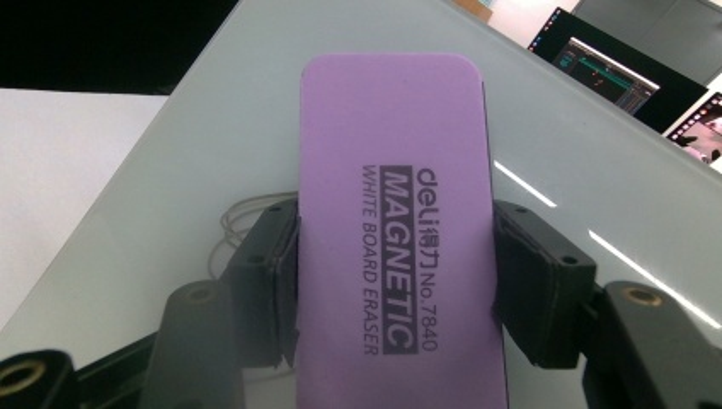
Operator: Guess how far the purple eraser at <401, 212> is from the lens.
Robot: 8.9 cm
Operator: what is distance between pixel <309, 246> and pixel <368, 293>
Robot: 1.8 cm
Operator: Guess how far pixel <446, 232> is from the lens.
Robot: 8.9 cm
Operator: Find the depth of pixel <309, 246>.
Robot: 8.9 cm
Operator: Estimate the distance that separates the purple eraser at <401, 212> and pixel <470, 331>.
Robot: 3.2 cm
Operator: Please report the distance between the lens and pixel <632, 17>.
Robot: 261.6 cm
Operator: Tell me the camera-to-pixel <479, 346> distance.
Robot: 8.6 cm
